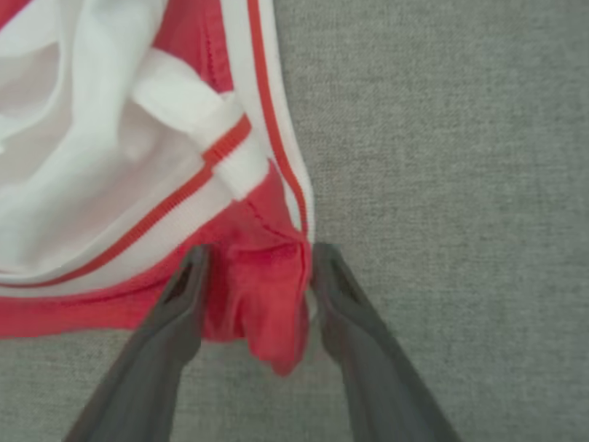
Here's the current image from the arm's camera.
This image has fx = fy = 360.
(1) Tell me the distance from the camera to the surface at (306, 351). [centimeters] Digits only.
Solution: 10.4
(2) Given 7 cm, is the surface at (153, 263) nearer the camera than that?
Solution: no
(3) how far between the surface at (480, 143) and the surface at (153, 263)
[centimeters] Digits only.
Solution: 10.3
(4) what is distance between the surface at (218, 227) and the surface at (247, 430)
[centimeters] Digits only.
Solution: 6.1
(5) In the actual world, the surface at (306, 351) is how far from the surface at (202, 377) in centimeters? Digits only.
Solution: 3.2
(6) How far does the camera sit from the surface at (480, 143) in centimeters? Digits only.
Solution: 10.8
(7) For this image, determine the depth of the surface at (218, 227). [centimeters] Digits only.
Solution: 10.9
